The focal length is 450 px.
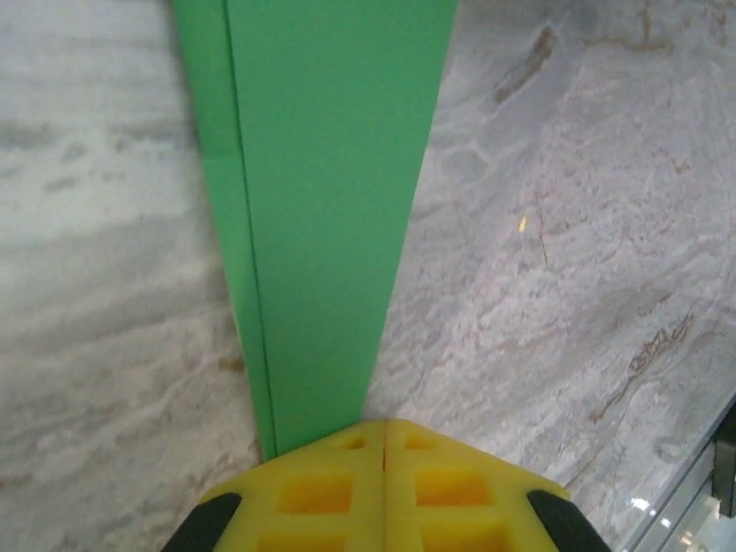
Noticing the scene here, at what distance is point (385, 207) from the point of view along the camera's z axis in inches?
3.24

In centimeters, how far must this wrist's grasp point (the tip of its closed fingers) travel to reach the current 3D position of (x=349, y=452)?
1.8

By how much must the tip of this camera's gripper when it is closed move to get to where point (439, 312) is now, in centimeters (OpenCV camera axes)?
(1.3, -2.7, 0.4)

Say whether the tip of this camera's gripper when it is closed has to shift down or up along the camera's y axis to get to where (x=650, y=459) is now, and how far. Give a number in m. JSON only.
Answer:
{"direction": "down", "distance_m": 0.043}

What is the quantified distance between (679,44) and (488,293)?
0.103m

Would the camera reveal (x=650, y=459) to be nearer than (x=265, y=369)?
No

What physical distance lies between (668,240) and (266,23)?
6.06 inches

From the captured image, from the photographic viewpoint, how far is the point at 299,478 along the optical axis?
0.071 meters

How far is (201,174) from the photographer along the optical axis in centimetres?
6.3

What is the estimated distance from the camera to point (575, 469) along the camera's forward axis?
0.151 m

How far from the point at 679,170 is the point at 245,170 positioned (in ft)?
0.495

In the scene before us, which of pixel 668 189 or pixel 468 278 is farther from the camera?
pixel 668 189

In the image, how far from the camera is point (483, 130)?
0.094 m

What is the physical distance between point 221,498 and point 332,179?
51 mm

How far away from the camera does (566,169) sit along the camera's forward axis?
114 millimetres

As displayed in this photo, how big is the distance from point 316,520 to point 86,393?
0.116 feet

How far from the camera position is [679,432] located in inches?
8.13

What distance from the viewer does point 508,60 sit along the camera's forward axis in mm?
94

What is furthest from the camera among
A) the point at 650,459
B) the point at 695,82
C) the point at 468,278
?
the point at 650,459

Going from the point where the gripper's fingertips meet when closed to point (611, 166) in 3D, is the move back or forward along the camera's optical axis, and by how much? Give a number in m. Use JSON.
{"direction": "forward", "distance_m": 0.033}

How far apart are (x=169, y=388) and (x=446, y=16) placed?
7.8cm

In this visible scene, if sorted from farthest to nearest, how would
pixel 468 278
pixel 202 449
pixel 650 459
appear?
1. pixel 650 459
2. pixel 468 278
3. pixel 202 449

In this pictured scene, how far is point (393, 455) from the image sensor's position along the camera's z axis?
7.4cm

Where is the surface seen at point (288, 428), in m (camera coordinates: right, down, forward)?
(-0.015, 0.027, 0.079)

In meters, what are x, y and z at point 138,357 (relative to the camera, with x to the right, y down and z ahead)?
(-0.033, 0.011, 0.063)

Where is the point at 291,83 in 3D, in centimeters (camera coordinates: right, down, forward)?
(-1.2, -2.9, 6.7)

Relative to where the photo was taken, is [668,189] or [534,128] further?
[668,189]
